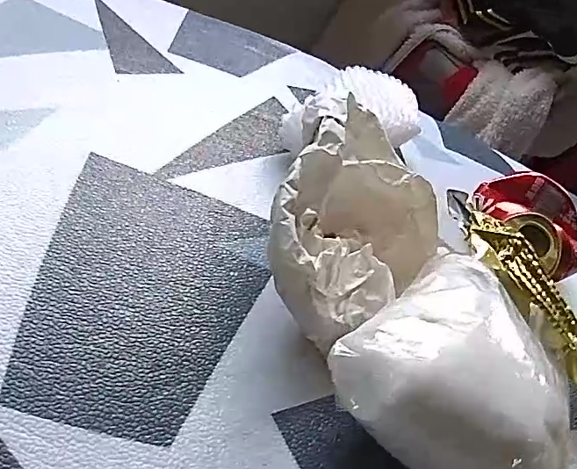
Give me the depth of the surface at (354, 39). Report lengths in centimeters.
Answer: Around 115.6 cm.
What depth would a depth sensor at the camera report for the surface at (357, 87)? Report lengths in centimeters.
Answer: Close to 35.9 cm.
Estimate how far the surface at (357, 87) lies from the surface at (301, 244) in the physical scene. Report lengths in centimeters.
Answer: I get 18.6 cm.
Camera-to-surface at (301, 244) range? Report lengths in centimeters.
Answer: It's roughly 21.0 cm from the lens.
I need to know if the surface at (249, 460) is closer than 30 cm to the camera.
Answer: Yes
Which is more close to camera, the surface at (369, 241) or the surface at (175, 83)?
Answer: The surface at (369, 241) is the nearer one.
